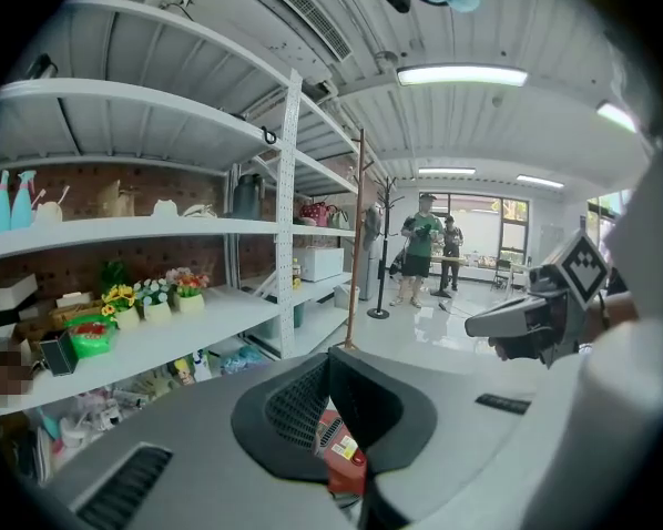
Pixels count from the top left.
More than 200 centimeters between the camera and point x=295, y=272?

no

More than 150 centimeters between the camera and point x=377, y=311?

yes

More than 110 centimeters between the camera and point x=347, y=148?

yes

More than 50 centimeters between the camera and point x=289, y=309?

yes

